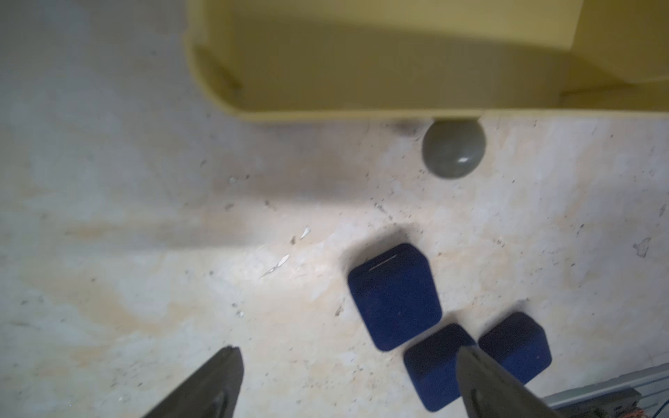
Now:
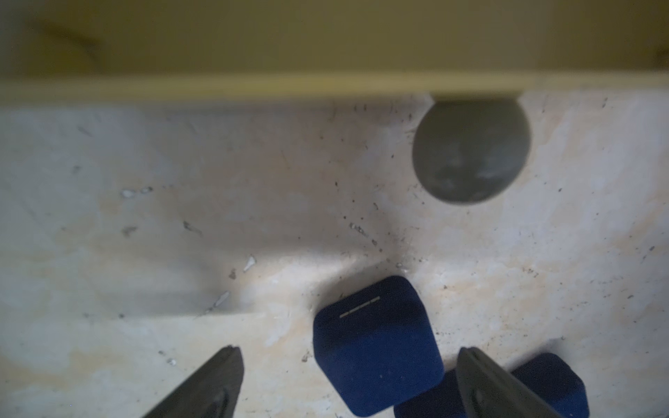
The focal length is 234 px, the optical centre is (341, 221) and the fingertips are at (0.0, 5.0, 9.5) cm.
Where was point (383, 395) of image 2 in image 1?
[400, 331]
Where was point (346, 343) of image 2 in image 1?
[375, 286]
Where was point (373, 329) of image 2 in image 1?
[394, 275]
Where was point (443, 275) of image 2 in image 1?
[438, 244]
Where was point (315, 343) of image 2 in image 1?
[351, 290]
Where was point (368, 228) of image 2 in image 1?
[387, 207]
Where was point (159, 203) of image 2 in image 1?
[251, 187]
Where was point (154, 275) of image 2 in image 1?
[240, 240]
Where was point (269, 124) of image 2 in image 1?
[327, 135]
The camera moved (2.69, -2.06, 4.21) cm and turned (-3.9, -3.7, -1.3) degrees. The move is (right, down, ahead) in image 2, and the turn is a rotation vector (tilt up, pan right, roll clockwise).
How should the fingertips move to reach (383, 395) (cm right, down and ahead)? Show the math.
Same point in image 1: (400, 331)
Lens distortion: small
Without the rotation = (400, 331) rotated by (3.9, 3.7, 1.3) degrees = (412, 315)
Shift in y = 315 − 395 = -80 px
Pixels from centre = 315 − 221 = 94 px
Depth = (focal length × move down − pixels from centre × move ahead) / shift = (234 × (-2.06) − 94 × 4.21) / (-80) = (-482.04 − 395.74) / (-80) = -877.78 / (-80) = 11.0 cm
Right of the camera ≈ 2.0 cm
Down from the camera ≈ 7.7 cm
Offset = (right, down, depth) − fingertips = (2.0, 7.7, 11.0) − (0.0, 5.0, 9.5) = (2.0, 2.7, 1.5) cm
Would the fingertips close on that exact spot? no
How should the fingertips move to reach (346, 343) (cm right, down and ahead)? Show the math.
Same point in image 1: (375, 286)
Lens distortion: small
Without the rotation = (375, 286) rotated by (3.9, 3.7, 1.3) degrees = (389, 271)
Shift in y = 271 − 343 = -72 px
Pixels from centre = 271 − 221 = 50 px
Depth = (focal length × move down − pixels from centre × move ahead) / shift = (234 × (-2.06) − 50 × 4.21) / (-72) = (-482.04 − 210.5) / (-72) = -692.54 / (-72) = 9.6 cm
Right of the camera ≈ 0.2 cm
Down from the camera ≈ 4.7 cm
Offset = (right, down, depth) − fingertips = (0.2, 4.7, 9.6) − (0.0, 5.0, 9.5) = (0.2, -0.3, 0.1) cm
Would the fingertips close on that exact spot? yes
